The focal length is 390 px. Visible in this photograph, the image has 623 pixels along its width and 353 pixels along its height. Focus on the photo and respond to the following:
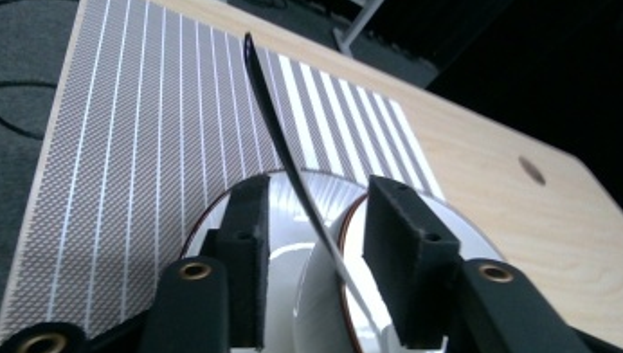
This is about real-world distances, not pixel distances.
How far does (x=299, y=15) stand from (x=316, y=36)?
177 millimetres

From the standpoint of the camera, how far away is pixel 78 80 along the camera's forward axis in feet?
0.679

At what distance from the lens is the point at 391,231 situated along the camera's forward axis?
0.294 feet

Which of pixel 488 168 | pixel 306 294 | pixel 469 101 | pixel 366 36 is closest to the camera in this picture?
pixel 306 294

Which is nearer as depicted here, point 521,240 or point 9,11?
point 521,240

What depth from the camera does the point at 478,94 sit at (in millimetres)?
1717

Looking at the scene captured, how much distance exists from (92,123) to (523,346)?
20.8cm

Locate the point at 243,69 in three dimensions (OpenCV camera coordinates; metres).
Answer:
(-0.053, -0.084, 0.305)

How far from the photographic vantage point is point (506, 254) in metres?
0.360

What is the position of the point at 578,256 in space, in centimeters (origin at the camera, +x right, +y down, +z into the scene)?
(29.8, 9.0, 45.4)

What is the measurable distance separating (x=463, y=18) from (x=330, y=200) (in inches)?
107.77

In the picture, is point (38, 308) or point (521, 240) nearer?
point (38, 308)

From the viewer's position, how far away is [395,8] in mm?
2434

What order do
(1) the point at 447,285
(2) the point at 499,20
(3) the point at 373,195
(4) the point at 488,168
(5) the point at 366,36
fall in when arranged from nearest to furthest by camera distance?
1. (1) the point at 447,285
2. (3) the point at 373,195
3. (4) the point at 488,168
4. (2) the point at 499,20
5. (5) the point at 366,36

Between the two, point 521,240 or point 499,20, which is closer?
point 521,240

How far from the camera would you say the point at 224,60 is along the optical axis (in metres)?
0.298

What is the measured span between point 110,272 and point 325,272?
9.9 centimetres

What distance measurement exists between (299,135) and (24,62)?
1.035m

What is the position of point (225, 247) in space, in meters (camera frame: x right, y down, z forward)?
(-0.016, 0.013, 0.071)

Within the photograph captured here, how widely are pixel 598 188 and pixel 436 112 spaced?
39.7cm

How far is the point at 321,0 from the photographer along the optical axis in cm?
234.1

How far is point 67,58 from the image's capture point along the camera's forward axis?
212 mm

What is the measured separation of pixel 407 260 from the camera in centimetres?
8.0
